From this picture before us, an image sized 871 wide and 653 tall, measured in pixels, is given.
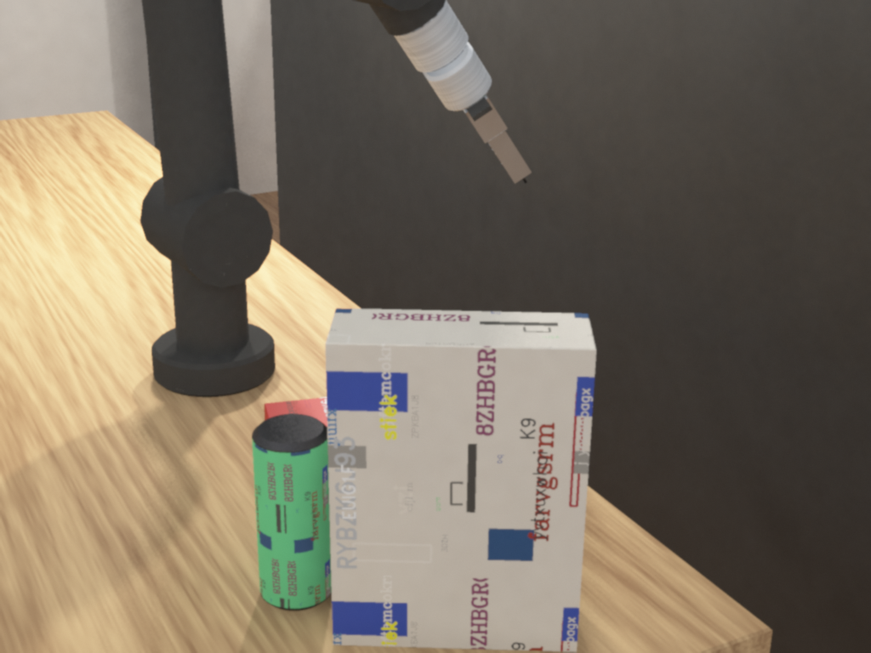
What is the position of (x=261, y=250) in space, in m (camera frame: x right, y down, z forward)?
(-0.166, -0.073, 1.173)

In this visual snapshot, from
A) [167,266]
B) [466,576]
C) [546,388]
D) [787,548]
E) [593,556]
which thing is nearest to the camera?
[546,388]

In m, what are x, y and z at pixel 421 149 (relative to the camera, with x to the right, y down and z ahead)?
(-0.023, -0.286, 1.980)

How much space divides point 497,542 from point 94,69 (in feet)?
11.17

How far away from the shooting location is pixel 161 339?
123.6 centimetres

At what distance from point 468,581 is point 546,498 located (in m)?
0.08

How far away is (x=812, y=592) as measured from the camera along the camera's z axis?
1329 mm

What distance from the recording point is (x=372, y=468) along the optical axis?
782 millimetres

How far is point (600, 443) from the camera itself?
1.66 meters

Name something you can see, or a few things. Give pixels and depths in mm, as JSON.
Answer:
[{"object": "box", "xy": [458, 477], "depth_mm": 782}]

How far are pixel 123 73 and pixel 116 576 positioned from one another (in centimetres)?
326.3

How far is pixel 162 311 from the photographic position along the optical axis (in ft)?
4.60

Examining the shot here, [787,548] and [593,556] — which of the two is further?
[787,548]

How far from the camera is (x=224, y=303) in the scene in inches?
46.71

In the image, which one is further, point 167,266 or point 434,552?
point 167,266

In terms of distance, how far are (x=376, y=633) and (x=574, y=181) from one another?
2.946 feet

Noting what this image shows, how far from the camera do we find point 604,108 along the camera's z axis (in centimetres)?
151.8

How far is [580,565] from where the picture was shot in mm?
805
